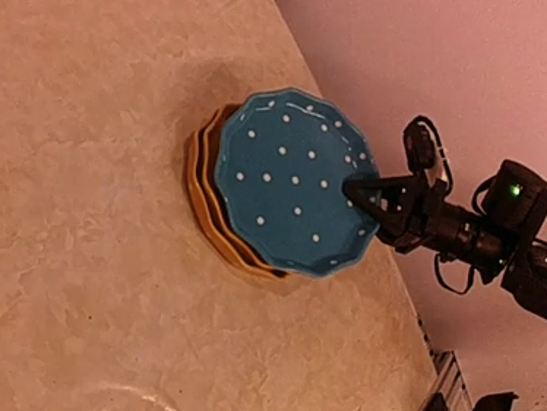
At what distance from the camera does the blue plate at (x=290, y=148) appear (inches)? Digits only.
20.3
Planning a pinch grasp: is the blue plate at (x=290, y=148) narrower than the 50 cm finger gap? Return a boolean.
true
